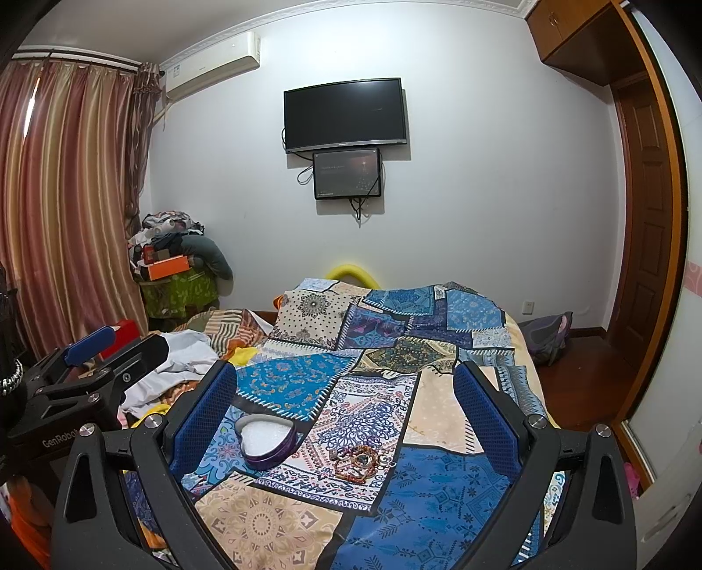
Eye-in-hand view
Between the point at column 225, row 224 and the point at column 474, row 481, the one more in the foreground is the point at column 474, row 481.
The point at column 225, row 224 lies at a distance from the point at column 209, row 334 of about 97.2 cm.
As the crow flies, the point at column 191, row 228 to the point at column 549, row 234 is 242.8 cm.
